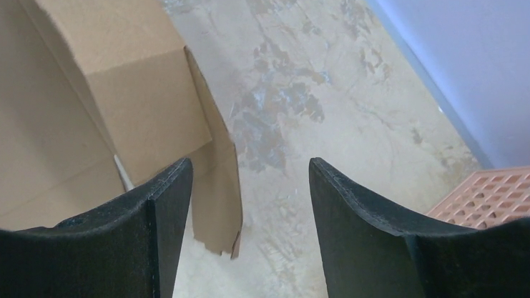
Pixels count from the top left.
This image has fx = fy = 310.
Question: Is the target, the cardboard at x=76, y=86, left or right of where the fingers are? Tell me briefly.
Answer: Left for the cardboard.

Question: Tell me the distance from the camera to the cardboard. Tell me briefly.
Answer: It's roughly 12.9 inches from the lens.

